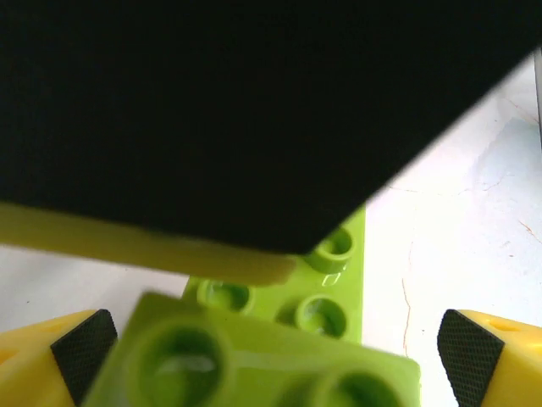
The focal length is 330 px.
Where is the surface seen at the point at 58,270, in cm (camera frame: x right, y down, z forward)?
(-10.6, 3.4, 16.4)

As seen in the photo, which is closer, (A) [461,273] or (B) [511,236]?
(A) [461,273]

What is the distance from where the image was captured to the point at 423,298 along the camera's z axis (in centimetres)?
18.5

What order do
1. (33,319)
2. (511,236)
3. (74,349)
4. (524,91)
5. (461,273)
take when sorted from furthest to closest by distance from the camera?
(524,91) → (511,236) → (461,273) → (33,319) → (74,349)

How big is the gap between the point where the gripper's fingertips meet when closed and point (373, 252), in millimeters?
123

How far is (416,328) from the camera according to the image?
17.2 centimetres

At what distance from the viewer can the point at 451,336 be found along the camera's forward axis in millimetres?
88

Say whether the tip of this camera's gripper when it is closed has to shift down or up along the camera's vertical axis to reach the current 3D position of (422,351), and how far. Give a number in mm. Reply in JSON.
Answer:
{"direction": "down", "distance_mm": 39}

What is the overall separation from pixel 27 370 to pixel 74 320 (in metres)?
0.02

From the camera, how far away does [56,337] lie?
0.07 metres

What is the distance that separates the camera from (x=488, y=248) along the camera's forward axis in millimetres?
216

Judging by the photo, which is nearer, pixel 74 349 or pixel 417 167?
pixel 74 349

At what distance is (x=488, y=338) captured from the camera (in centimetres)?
7.4

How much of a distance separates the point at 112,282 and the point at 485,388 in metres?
0.16

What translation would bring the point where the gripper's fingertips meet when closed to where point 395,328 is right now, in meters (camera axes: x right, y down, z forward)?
(0.063, 0.030, 0.077)

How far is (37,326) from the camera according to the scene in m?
0.08

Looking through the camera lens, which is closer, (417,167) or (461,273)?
(461,273)

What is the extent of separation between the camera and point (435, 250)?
209mm

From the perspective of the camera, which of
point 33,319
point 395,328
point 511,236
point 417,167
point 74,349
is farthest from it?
point 417,167

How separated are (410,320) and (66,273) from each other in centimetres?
17.7

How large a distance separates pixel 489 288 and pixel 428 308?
46 millimetres

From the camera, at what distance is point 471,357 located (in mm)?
80

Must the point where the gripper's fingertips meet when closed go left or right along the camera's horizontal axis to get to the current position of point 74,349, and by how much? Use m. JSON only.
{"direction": "left", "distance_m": 0.048}

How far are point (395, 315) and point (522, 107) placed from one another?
12.81 inches

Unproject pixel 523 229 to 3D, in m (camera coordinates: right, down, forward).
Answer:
(0.179, 0.019, 0.233)

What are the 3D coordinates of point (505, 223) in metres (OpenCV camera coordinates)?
(0.166, 0.015, 0.234)
